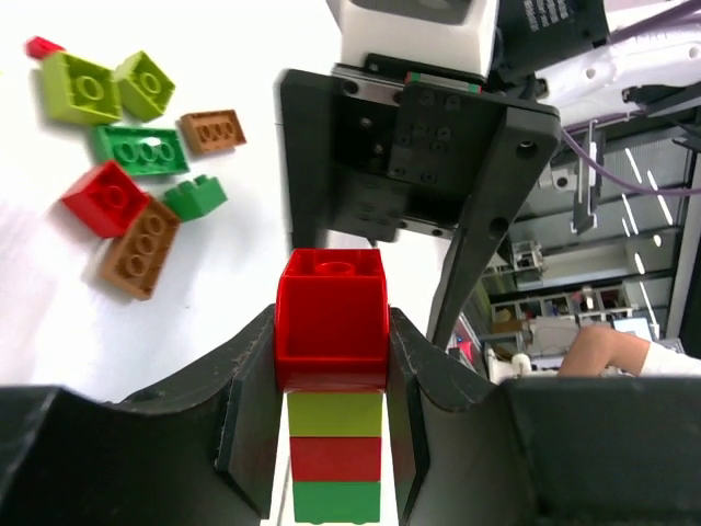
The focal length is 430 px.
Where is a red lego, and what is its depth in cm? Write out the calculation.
Location: (105, 199)
Opposite edges: (85, 223), (130, 178)
Span in the image = √((130 − 85)² + (223 − 178)²) = 64 px
Physical span ≈ 3.6 cm
Distance from the camera = focal length × physical span ÷ span in the image = 430 × 3.6 ÷ 64 = 24.2 cm
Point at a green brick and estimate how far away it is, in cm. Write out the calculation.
Location: (322, 503)
Opposite edges: (294, 502), (379, 502)
Span in the image = 379 − 294 = 85 px
Physical span ≈ 3.2 cm
Distance from the camera = focal length × physical span ÷ span in the image = 430 × 3.2 ÷ 85 = 16.2 cm
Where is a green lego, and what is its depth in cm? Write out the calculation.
Location: (81, 93)
Opposite edges: (81, 59), (81, 124)
Span in the image = 124 − 59 = 65 px
Physical span ≈ 3.6 cm
Distance from the camera = focal length × physical span ÷ span in the image = 430 × 3.6 ÷ 65 = 23.8 cm
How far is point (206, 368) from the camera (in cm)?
9.1
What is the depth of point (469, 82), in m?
0.169
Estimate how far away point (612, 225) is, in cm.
502.5
